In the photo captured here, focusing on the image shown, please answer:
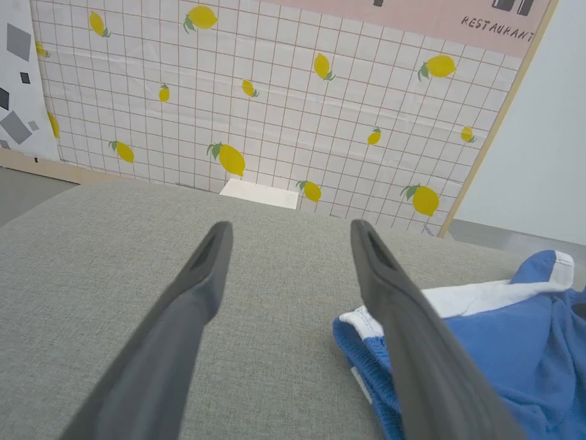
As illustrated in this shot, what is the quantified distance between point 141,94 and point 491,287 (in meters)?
0.900

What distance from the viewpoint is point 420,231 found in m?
0.943

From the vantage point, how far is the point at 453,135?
78.9cm

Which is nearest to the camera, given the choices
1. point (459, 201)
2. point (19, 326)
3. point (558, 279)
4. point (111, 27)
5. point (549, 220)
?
point (19, 326)

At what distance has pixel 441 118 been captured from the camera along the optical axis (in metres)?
0.769

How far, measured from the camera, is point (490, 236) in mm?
1115

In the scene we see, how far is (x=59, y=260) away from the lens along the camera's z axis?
10.00 inches

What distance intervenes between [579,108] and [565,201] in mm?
319

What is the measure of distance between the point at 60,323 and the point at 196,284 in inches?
7.65

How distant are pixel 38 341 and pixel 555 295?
43.4 cm

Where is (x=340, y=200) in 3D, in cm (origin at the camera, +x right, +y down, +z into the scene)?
(14.5, -6.4, 91.7)

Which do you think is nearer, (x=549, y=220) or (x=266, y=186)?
(x=266, y=186)

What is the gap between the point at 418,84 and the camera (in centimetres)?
73.3

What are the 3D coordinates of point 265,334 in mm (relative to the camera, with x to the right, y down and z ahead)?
(-21, 85, 224)

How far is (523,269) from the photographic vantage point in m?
0.317

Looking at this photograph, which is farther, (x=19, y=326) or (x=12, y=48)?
(x=12, y=48)

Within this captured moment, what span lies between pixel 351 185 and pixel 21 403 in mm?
828

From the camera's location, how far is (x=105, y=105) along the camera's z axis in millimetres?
823

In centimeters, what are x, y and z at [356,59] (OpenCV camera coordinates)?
(15.4, -39.3, 71.6)

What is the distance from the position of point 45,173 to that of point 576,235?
190.0cm

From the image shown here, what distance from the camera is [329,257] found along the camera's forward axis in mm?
316

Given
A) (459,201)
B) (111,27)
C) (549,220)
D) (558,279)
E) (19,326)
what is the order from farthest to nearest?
(549,220)
(459,201)
(111,27)
(558,279)
(19,326)

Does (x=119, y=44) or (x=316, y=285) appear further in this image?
(x=119, y=44)
